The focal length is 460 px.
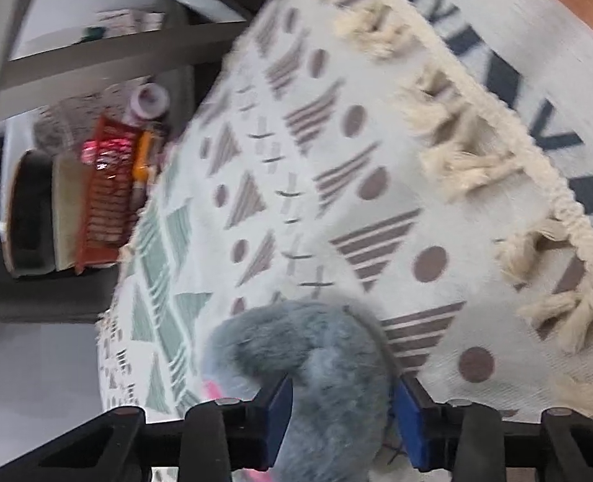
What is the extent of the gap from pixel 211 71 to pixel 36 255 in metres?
0.319

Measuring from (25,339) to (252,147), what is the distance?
1596 mm

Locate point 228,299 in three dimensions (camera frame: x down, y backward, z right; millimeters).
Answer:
(37, -294, -44)

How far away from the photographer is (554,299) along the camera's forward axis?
5.07 inches

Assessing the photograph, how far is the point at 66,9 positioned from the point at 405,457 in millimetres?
838

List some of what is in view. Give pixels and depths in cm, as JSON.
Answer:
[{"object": "toy", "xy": [322, 394], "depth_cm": 16.7}]

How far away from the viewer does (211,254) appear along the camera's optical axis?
32.3cm

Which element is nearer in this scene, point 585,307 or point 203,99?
point 585,307

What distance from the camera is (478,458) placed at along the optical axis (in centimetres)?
6.8

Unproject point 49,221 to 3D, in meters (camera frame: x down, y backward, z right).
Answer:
(-0.027, -0.506, -0.300)

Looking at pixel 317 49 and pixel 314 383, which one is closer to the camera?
pixel 314 383

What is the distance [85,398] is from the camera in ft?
4.873

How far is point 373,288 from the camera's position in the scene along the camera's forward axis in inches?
8.09

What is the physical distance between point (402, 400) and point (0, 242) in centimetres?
76.3

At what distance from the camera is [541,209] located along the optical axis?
0.444 feet

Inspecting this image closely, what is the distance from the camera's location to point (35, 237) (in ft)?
1.648

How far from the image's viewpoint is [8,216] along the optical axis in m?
0.464

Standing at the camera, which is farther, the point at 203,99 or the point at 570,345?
the point at 203,99
